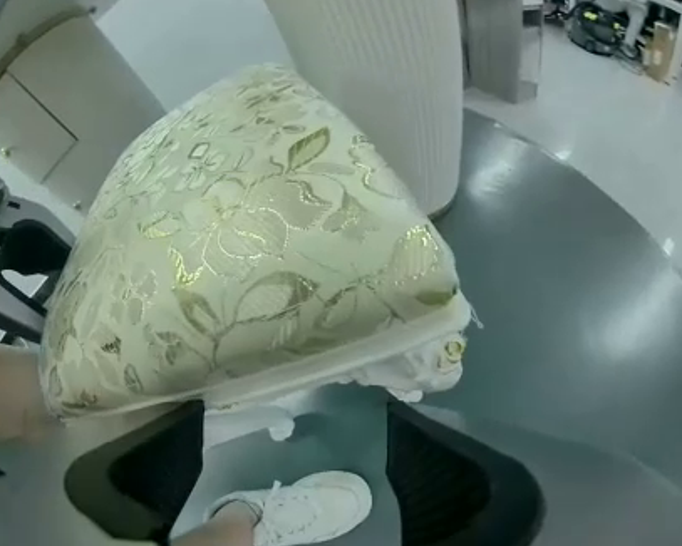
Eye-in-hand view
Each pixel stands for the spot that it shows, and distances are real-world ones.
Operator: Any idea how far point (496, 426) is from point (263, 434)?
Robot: approximately 15.6 inches
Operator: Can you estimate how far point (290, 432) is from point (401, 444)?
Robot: approximately 15.5 inches
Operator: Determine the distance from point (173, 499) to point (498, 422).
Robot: approximately 17.5 inches
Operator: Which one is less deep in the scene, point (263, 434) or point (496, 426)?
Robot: point (496, 426)
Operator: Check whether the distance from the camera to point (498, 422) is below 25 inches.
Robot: yes
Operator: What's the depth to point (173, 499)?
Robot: approximately 2.0 inches
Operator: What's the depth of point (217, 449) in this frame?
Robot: approximately 15.9 inches
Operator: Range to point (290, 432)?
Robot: approximately 15.2 inches
